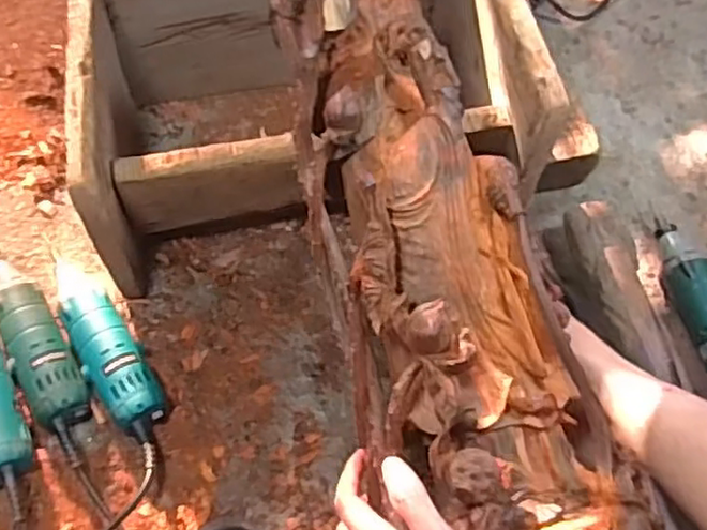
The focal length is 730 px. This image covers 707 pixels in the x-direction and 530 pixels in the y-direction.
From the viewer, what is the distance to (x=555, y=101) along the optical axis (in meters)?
0.619

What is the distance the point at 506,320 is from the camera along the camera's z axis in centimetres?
51.3

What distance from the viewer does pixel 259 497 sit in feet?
2.217

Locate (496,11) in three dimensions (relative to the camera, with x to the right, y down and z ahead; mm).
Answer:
(134, -238, 679)

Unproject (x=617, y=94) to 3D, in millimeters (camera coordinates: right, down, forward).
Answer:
(332, -215, 929)

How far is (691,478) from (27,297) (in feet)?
1.948

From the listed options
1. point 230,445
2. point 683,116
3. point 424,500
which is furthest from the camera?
point 683,116

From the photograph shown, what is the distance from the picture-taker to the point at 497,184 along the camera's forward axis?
52.5cm

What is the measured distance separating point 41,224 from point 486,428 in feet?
1.811

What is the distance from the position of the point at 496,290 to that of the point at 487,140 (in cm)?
24.1

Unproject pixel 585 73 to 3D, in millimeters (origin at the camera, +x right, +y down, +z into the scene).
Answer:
(299, -248, 947)

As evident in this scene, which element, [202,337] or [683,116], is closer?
[202,337]

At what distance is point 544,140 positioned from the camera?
0.648 meters

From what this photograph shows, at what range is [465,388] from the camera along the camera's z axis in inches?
19.77

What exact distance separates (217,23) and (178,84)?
124 millimetres

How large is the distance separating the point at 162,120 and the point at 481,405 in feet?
1.869

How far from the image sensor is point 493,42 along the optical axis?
0.706 metres

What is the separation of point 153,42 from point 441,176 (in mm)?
449

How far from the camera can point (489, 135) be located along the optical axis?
71.5 cm

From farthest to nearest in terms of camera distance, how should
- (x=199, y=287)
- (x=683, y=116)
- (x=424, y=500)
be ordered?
(x=683, y=116)
(x=199, y=287)
(x=424, y=500)

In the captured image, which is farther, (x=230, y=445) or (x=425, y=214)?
(x=230, y=445)

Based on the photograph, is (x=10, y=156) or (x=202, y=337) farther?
(x=10, y=156)

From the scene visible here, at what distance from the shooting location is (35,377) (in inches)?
25.78
